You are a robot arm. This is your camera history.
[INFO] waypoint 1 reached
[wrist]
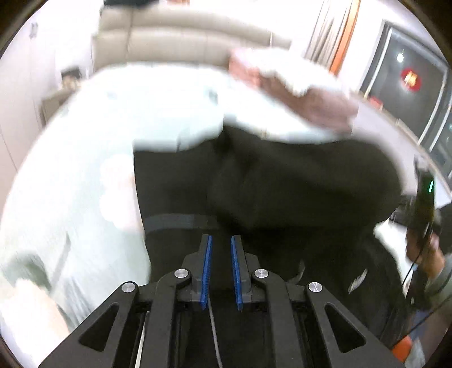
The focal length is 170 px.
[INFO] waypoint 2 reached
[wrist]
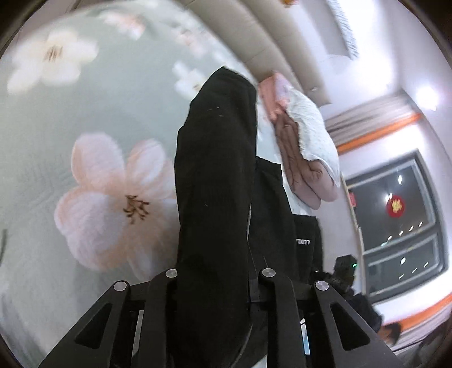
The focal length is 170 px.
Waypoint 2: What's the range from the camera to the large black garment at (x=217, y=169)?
10.6 centimetres

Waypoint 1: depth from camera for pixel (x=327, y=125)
82.4 centimetres

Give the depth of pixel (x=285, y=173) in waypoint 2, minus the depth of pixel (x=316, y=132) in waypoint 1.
16.3 centimetres

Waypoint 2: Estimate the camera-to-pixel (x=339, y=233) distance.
161.1 centimetres

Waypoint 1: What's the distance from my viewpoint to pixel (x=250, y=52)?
106.5 centimetres

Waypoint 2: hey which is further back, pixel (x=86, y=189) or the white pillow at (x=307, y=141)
the white pillow at (x=307, y=141)

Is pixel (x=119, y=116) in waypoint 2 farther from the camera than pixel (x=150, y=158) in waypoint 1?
nope

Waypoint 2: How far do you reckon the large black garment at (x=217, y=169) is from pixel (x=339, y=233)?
204.1 centimetres

